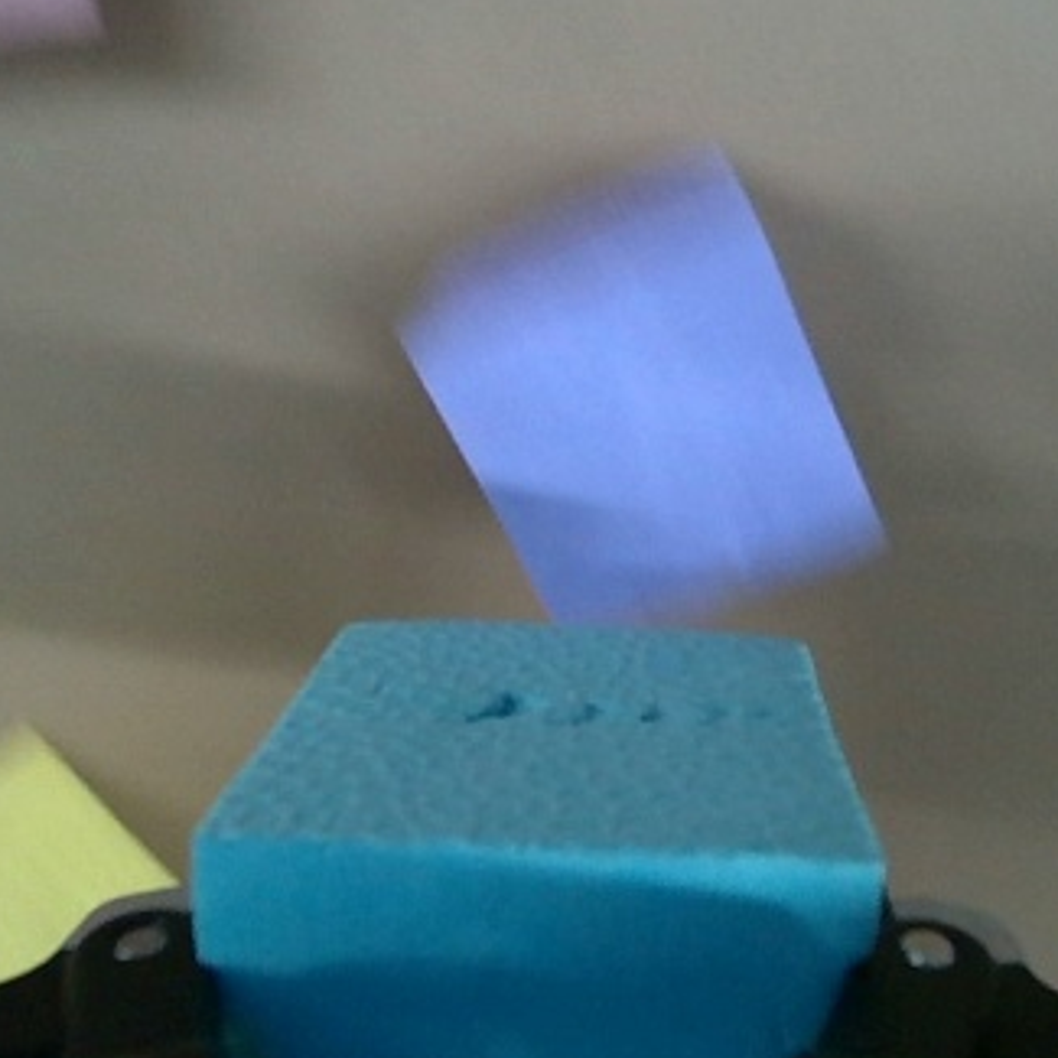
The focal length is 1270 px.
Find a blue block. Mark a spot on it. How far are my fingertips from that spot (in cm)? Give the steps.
Where the fingertips would meet: pixel (565, 868), depth ≈ 16.4 cm
Blue block: pixel (538, 883), depth ≈ 10.7 cm
Forward = object depth - fingertip depth = 10.7 - 16.4 = -5.7 cm
Right of the fingertips ≈ 0.1 cm
Down from the fingertips ≈ -2.0 cm
Distance = √(forward² + right² + down²) = √((-5.7)² + 0.1² + (-2.0)²) = 6.0 cm
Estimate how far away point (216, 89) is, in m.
0.243
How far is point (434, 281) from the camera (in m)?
0.256
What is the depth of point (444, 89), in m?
0.244
